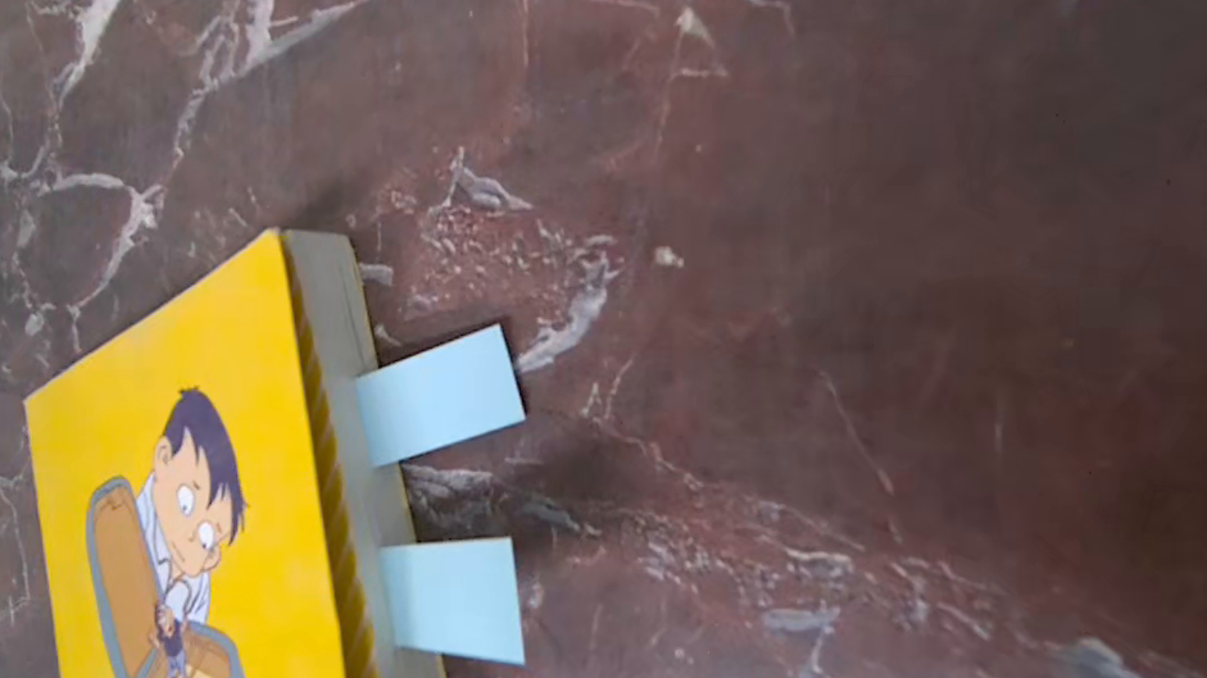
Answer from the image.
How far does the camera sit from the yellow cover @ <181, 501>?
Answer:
0.219 m.
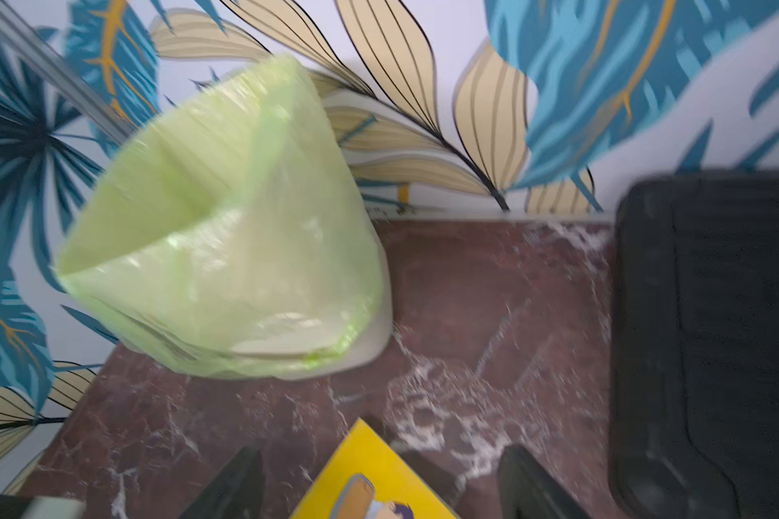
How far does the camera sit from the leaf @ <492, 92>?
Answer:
0.361 m.
